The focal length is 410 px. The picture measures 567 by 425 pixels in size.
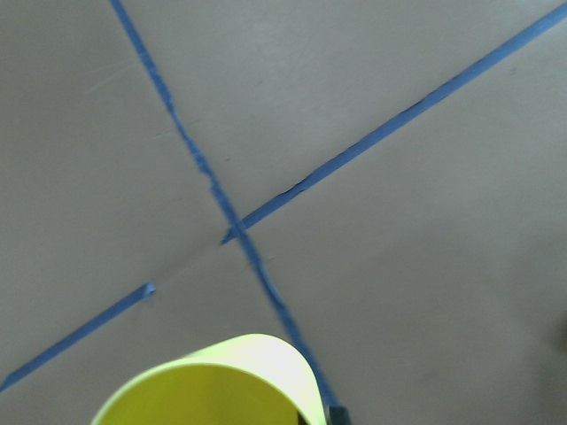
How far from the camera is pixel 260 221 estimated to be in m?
0.340

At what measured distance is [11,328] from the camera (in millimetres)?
380

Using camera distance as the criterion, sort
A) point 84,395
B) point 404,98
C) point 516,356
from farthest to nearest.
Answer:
point 84,395 > point 404,98 > point 516,356

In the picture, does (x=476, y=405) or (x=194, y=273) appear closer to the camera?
(x=476, y=405)

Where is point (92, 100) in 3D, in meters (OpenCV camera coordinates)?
(-0.189, -0.109, 0.402)

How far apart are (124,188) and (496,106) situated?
0.320 meters

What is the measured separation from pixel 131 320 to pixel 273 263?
13.5 cm

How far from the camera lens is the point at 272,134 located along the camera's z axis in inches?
13.81

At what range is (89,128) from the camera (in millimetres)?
397

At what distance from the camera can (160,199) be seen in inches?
14.40

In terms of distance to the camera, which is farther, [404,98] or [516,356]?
[404,98]

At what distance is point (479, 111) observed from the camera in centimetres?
31.3

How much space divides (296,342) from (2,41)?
44.9 centimetres

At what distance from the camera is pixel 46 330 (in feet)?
1.218

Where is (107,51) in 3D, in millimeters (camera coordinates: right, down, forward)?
(-177, -159, 408)

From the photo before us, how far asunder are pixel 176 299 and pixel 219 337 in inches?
1.94

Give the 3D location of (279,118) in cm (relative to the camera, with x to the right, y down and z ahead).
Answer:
(-0.4, -8.0, 35.2)

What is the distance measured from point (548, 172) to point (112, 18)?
41.8 centimetres

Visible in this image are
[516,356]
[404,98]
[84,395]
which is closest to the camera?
[516,356]

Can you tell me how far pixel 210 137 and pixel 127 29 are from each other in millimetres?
152

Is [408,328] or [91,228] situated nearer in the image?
[408,328]

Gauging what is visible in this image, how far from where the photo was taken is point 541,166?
296mm

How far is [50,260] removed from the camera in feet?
1.256
